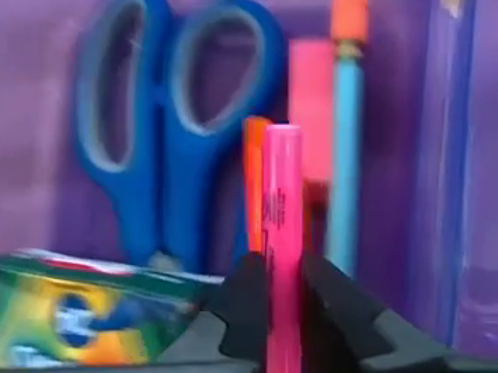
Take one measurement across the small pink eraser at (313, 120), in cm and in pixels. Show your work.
Real span ≈ 1.3 cm
Endpoints: (290, 120), (333, 121)
Apparent span = √((333 - 290)² + (121 - 120)²) = 43 px
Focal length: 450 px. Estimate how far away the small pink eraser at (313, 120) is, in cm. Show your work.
Distance from the camera = focal length × real span / apparent span = 450 × 1.3 / 43 = 13.6 cm
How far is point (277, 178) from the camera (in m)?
0.10
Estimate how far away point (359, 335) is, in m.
0.07
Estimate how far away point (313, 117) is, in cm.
14.0
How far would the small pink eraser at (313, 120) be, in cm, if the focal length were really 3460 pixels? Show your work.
Distance from the camera = focal length × real span / apparent span = 3460 × 1.3 / 43 = 104.6 cm
